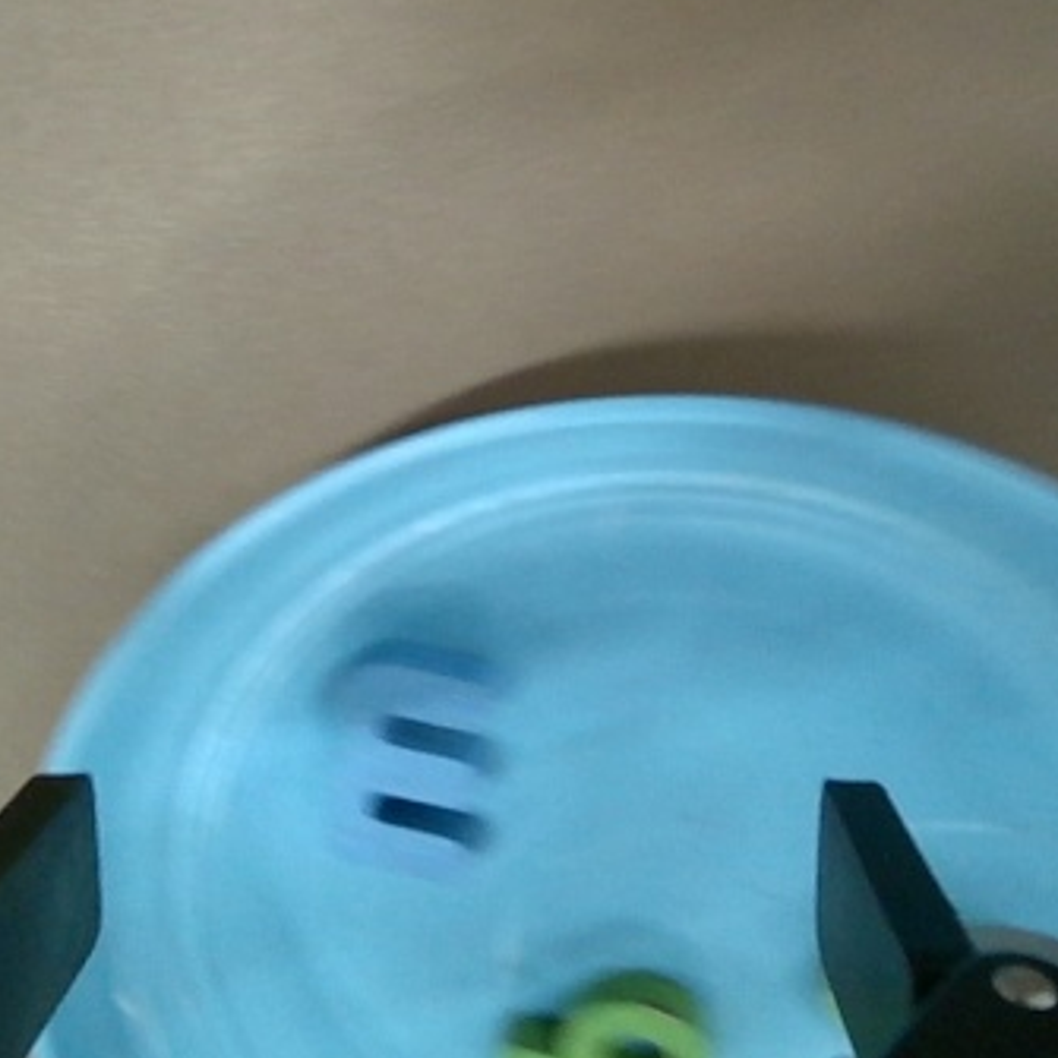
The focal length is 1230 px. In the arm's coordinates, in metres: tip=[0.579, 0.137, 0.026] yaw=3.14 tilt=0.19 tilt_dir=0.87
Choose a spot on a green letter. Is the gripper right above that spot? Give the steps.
Green letter: pixel (611, 1043)
Going straight down, the gripper lands at: (488, 746)
Gap right in the picture ≈ 0.019 m
Gap up in the picture ≈ -0.053 m
Picture right, in the arm's axes = (cos(yaw), sin(yaw)) = (cos(3.14), sin(3.14)) = (-1.000, 0.002)
Picture up, in the arm's axes = (-sin(yaw), cos(yaw)) = (-0.002, -1.000)
Move = gap right · picture right + gap up · picture up = 0.019 · (-1.000, 0.002) + (-0.053) · (-0.002, -1.000) = (-0.019, 0.053) m
Target = tip + move = (0.579, 0.137) + (-0.019, 0.053) = (0.560, 0.190) m
Length of the move = √((-0.019)² + 0.053²) = 0.056 m
Lined up (within 0.02 m)? 0.056 ≥ 0.02, so no
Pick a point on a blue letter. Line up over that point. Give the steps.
Blue letter: pixel (424, 753)
Going straight down, the gripper lands at: (488, 746)
Gap right in the picture ≈ -0.009 m
Gap up in the picture ≈ 0.000 m
Picture right, in the arm's axes = (cos(yaw), sin(yaw)) = (cos(3.14), sin(3.14)) = (-1.000, 0.002)
Picture up, in the arm's axes = (-sin(yaw), cos(yaw)) = (-0.002, -1.000)
Move = gap right · picture right + gap up · picture up = -0.009 · (-1.000, 0.002) + 0.000 · (-0.002, -1.000) = (0.009, 0.000) m
Target = tip + move = (0.579, 0.137) + (0.009, 0.000) = (0.588, 0.137) m
Length of the move = √(0.009² + 0.000²) = 0.009 m
Lined up before the move (within 0.02 m)? 0.009 < 0.02, so yes
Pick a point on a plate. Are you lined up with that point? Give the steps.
Plate: pixel (967, 661)
Going straight down, the gripper lands at: (488, 746)
Gap right in the picture ≈ 0.072 m
Gap up in the picture ≈ 0.015 m
Picture right, in the arm's axes = (cos(yaw), sin(yaw)) = (cos(3.14), sin(3.14)) = (-1.000, 0.002)
Picture up, in the arm's axes = (-sin(yaw), cos(yaw)) = (-0.002, -1.000)
Move = gap right · picture right + gap up · picture up = 0.072 · (-1.000, 0.002) + 0.015 · (-0.002, -1.000) = (-0.072, -0.015) m
Target = tip + move = (0.579, 0.137) + (-0.072, -0.015) = (0.507, 0.122) m
Length of the move = √((-0.072)² + (-0.015)²) = 0.074 m
Lined up (within 0.02 m)? 0.074 ≥ 0.02, so no
